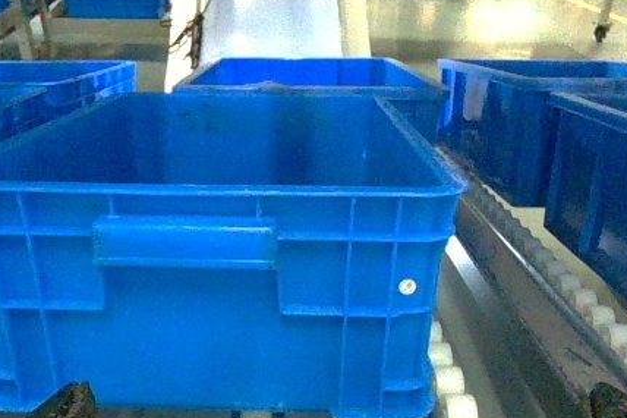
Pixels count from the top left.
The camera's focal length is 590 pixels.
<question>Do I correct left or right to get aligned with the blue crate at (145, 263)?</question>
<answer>The blue crate at (145, 263) is positioned to the gripper's left.</answer>
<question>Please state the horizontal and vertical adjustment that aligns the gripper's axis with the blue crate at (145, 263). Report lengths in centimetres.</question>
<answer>The in-plane displacement from the gripper axis to the blue crate at (145, 263) amounts to 8.5 cm left and 9.0 cm down.</answer>
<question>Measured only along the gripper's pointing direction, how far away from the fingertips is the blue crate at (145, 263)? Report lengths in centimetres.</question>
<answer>Ignoring sideways offset, the blue crate at (145, 263) is ahead of the fingertips along the gripper's pointing direction by 21.0 cm.</answer>
